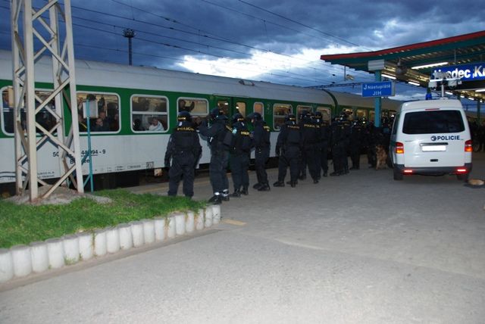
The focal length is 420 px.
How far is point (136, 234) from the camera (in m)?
5.465
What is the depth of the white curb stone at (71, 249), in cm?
477.3
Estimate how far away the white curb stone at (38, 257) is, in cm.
451.2
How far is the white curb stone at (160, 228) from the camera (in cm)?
576.2
